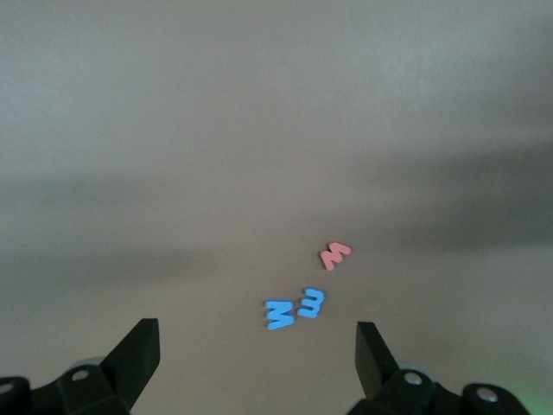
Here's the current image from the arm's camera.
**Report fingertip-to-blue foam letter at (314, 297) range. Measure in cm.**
25.6cm

